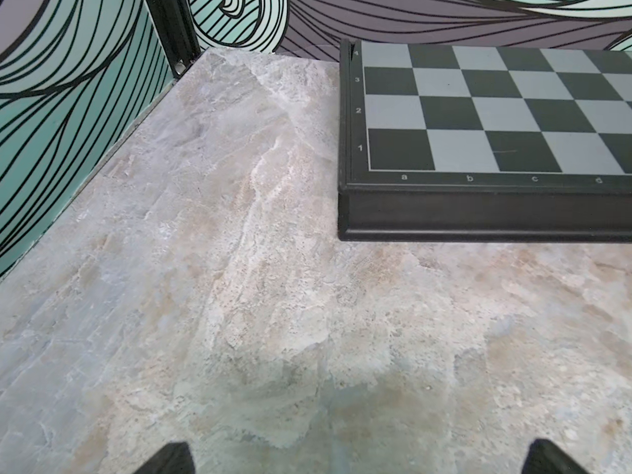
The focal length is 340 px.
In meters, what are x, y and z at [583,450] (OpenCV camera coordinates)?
(0.125, 0.094, 0.140)

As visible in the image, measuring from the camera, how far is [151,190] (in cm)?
26.5

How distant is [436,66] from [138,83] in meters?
0.30

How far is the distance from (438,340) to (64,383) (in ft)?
0.63

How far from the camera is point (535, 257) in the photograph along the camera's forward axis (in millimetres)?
208

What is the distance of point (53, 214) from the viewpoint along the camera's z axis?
319 mm

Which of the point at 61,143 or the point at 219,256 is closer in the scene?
the point at 219,256

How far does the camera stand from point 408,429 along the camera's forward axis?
153 millimetres

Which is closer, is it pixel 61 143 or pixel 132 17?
pixel 61 143

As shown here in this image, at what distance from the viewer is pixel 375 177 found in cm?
20.3

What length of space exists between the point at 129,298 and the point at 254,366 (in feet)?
0.28

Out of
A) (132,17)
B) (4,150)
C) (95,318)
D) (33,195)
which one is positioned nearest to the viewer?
(95,318)

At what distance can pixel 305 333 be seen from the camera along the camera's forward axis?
18.8 cm

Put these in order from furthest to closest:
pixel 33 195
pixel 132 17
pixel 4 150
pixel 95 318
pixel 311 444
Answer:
pixel 132 17 > pixel 33 195 > pixel 4 150 > pixel 95 318 > pixel 311 444

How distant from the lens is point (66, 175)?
0.33m

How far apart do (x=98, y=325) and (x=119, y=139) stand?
0.24 meters

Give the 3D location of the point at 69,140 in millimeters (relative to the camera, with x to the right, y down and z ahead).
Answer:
(-209, -76, 328)

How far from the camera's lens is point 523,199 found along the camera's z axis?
195mm

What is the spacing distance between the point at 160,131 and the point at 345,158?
17.9 centimetres

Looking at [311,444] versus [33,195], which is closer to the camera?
[311,444]

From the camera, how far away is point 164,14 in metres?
0.40

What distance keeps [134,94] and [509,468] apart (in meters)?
0.44

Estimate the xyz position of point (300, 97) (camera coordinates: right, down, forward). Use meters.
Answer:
(-0.013, -0.123, 0.338)
